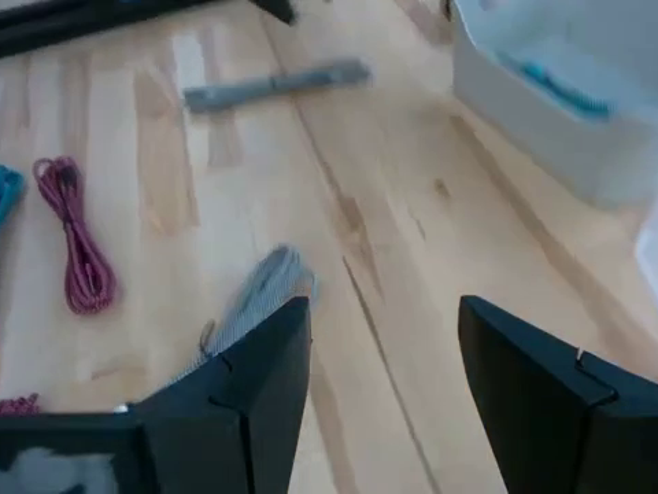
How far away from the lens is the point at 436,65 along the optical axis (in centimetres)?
39.9

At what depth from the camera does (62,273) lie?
0.32 metres

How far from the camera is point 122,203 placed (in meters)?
0.35

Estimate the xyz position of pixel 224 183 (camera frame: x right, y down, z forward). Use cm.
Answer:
(-8.0, -4.9, 34.8)

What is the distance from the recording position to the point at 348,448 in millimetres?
225

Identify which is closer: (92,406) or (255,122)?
(92,406)

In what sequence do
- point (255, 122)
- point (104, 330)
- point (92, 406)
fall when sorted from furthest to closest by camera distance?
1. point (255, 122)
2. point (104, 330)
3. point (92, 406)

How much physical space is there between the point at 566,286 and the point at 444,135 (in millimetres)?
150

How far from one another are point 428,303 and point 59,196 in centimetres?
28.8

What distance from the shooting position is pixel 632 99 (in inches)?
13.14

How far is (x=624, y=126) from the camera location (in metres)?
0.24

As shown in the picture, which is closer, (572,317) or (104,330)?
(572,317)

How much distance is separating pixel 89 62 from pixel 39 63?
2.40 inches

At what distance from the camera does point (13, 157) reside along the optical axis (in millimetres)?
403

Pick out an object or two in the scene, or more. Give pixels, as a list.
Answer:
- grey cable [259,295]

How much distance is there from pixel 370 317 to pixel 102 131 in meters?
0.30

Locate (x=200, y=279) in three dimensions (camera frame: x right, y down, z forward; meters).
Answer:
(-0.084, 0.021, 0.298)

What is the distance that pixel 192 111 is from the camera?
405 mm
